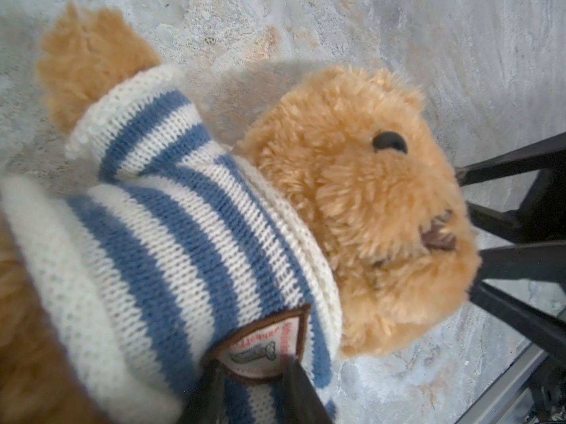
Distance, please: fingertips to the blue-and-white striped shirt @ (x=153, y=236). I need it in centimeters. Round it. Format: JSON
Answer: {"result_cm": 6}
